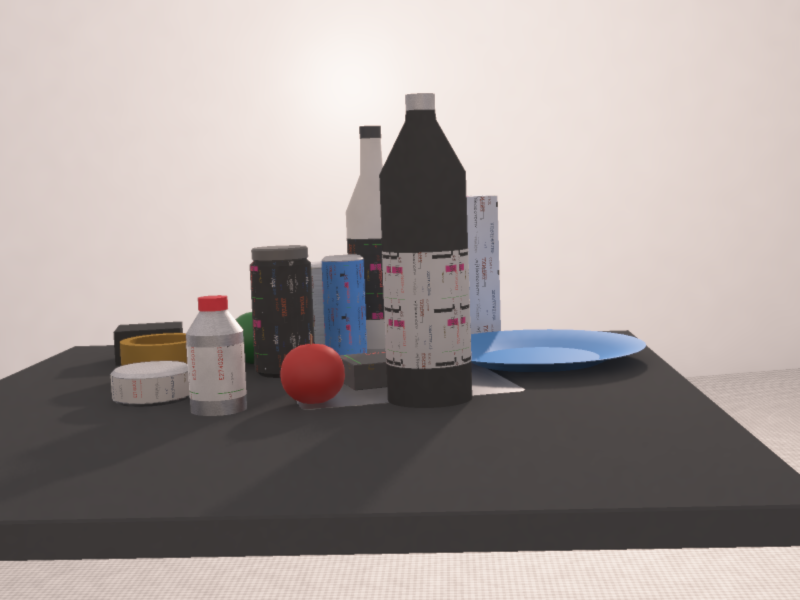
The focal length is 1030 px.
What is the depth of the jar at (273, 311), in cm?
123.6
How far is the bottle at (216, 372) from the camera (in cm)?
103.0
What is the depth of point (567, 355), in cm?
127.6
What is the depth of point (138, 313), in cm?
471.9
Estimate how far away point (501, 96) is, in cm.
497.6
